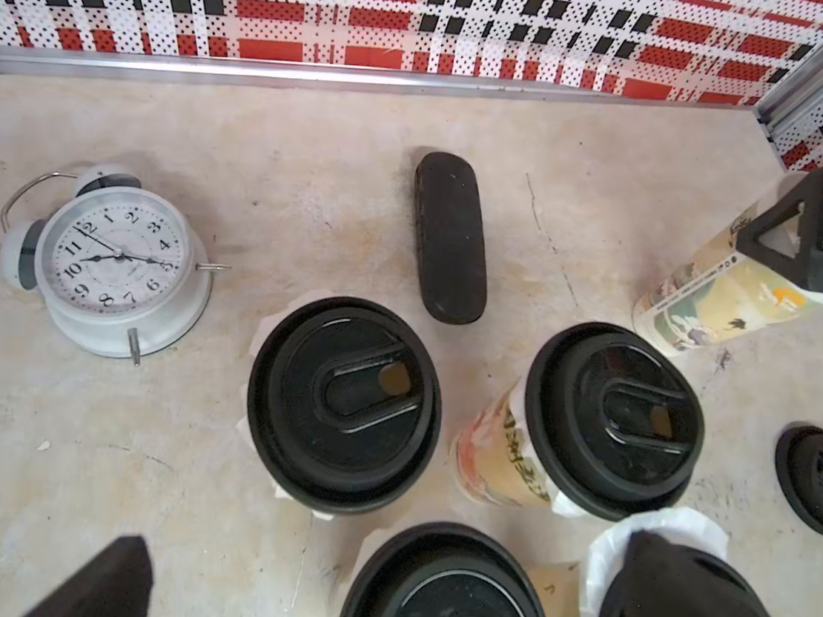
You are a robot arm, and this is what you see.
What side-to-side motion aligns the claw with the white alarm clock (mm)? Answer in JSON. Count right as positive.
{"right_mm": -190}
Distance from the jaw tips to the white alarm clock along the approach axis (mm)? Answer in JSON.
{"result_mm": 263}
